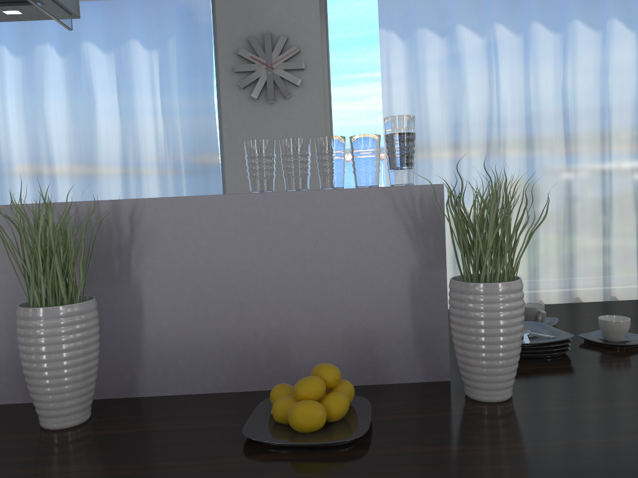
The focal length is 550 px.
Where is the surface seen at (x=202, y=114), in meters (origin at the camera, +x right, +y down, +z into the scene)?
(-0.86, -0.92, 4.09)

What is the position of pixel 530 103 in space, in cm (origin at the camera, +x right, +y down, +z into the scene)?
(159, -102, 416)

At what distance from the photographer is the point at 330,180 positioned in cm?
125

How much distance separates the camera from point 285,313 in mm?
1240

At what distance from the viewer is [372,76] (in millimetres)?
4317

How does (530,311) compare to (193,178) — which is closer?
(530,311)

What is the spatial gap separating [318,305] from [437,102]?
10.6 feet

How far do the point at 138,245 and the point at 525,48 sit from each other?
375cm

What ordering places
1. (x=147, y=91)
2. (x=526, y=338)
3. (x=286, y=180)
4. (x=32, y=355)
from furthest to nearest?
(x=147, y=91)
(x=526, y=338)
(x=286, y=180)
(x=32, y=355)

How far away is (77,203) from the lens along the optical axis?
3.99 feet

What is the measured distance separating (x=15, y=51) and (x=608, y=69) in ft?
14.4

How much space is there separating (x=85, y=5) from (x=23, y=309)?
148 inches

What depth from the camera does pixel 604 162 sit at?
13.7ft

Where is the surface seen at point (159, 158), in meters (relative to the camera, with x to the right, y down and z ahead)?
(-1.18, -0.60, 4.09)

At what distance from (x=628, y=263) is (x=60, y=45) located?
4.54m

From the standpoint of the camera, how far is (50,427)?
1.07 metres

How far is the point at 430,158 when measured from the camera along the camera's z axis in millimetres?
4185

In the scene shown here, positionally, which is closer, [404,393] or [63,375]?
[63,375]

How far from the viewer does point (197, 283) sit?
1.23 metres

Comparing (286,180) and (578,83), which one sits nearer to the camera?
(286,180)

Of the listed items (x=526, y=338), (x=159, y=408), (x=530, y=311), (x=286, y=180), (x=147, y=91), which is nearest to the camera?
(x=159, y=408)

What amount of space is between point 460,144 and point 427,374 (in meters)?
3.21

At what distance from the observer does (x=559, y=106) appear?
4120 mm
